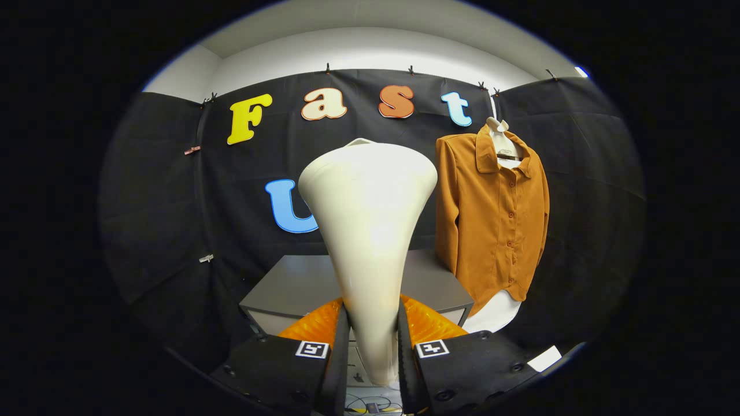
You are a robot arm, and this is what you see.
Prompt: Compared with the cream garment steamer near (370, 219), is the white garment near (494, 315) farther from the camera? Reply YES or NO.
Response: YES

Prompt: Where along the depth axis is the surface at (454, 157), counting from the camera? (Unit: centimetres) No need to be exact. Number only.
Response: 44

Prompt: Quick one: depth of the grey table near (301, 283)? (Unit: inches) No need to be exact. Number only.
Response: 20

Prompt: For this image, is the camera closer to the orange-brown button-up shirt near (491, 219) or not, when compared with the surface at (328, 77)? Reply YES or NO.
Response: YES

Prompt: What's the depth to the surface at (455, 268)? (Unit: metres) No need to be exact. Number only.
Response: 0.48

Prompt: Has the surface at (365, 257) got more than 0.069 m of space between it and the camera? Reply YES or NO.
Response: YES

